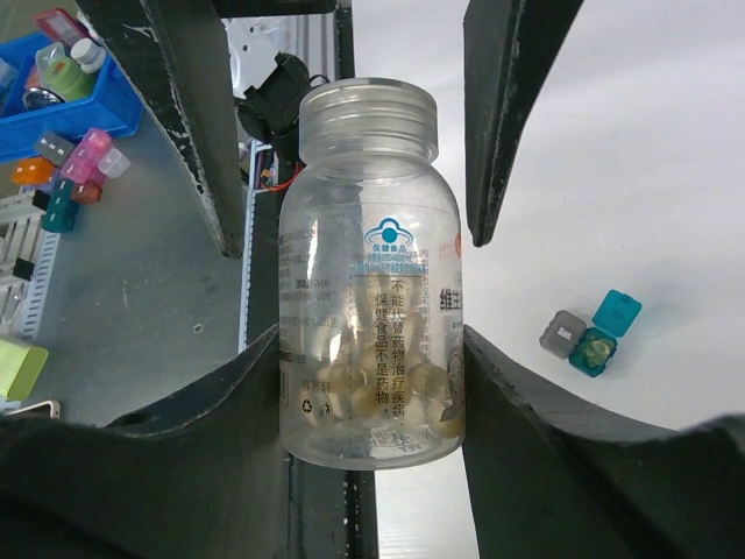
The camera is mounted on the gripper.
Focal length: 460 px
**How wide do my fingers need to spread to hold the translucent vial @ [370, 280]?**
4.8 centimeters

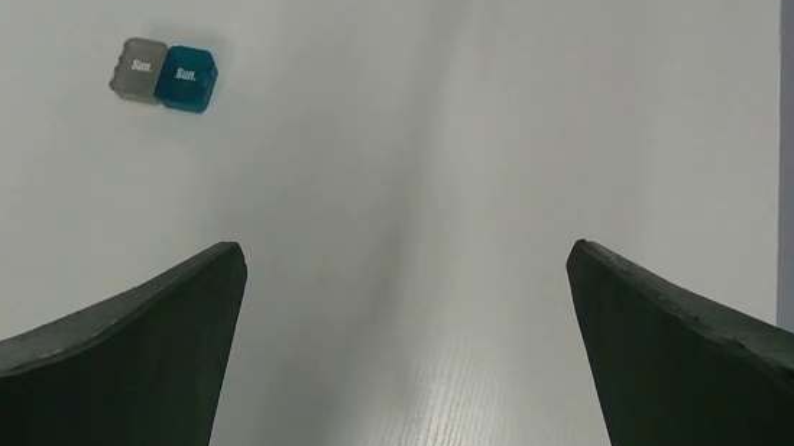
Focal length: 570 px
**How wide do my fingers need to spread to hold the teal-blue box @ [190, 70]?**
3.2 centimeters

